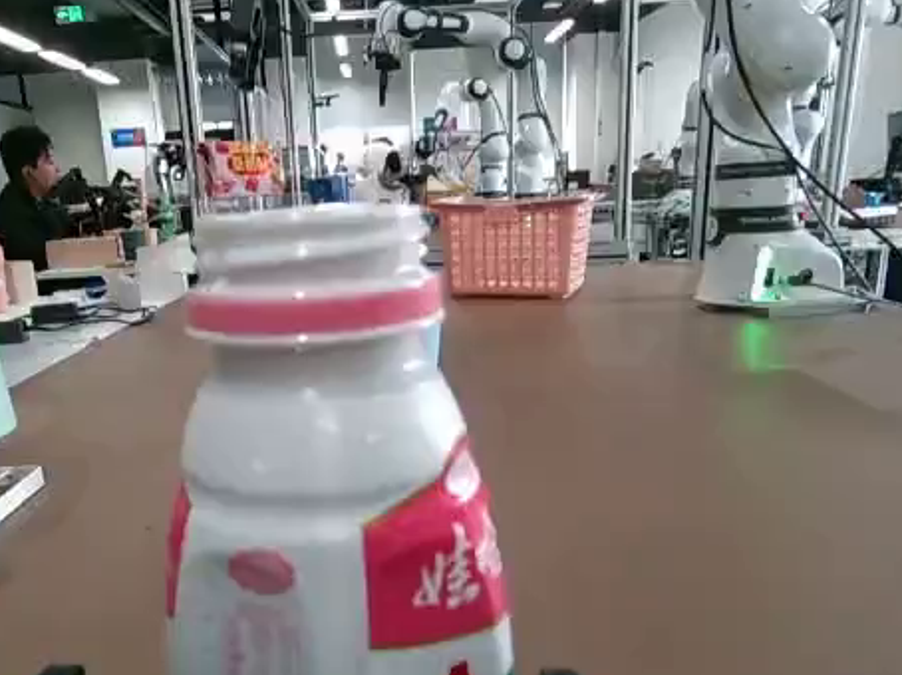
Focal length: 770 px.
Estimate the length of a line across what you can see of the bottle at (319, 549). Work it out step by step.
Real span: about 5.3 cm
Endpoints: (167, 549), (499, 549)
Span in the image = 499 - 167 = 332 px
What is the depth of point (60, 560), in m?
0.455
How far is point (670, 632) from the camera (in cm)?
35.0
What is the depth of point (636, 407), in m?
0.691
